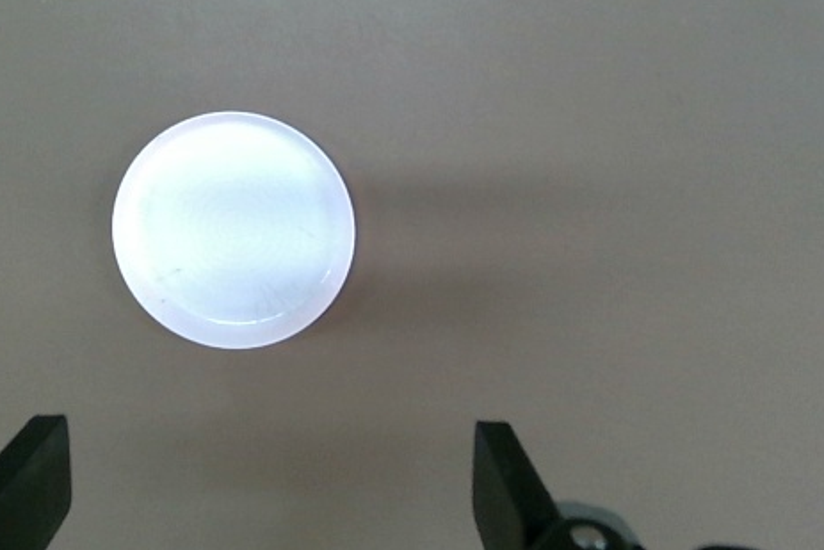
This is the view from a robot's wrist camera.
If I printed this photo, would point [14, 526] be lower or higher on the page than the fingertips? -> lower
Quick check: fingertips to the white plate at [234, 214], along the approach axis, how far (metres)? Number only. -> 0.374
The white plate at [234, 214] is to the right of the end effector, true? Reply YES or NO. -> NO
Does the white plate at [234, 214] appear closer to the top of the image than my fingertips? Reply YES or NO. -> YES
